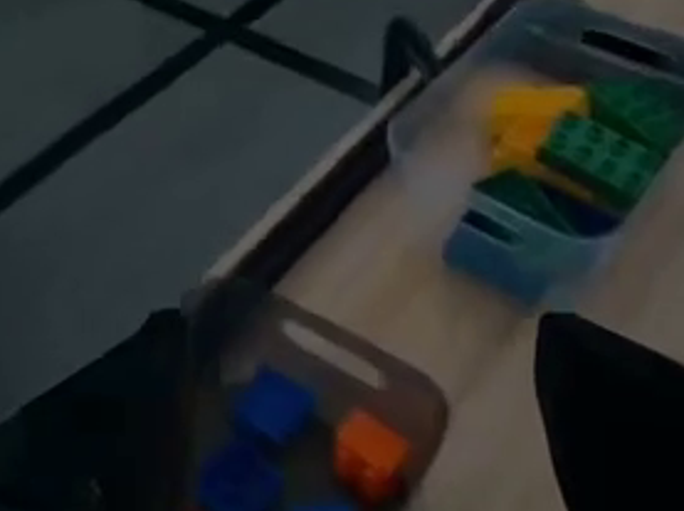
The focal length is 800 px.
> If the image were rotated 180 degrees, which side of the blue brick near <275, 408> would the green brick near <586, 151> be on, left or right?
left
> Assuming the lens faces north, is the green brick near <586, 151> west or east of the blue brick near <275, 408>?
east
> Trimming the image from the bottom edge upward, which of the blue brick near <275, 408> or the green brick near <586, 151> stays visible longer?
the green brick
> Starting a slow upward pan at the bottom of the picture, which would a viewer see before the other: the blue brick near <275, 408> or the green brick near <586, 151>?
the blue brick
